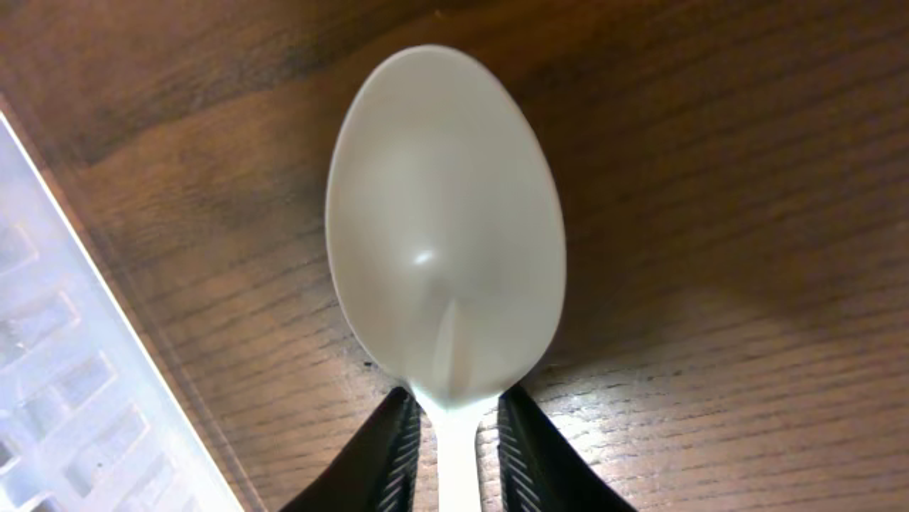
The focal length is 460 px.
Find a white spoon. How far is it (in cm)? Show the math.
Location: (443, 226)
Edge pixels: (406, 50), (482, 414)
Size in the image = √((482 - 406)² + (414 - 50)²) = 372 px
Physical size ≈ 6.7 cm
Distance from the camera = focal length × physical size / size in the image = 460 × 6.7 / 372 = 8.3 cm
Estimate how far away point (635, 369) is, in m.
0.088
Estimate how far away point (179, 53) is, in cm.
7.6
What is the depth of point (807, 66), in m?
0.064
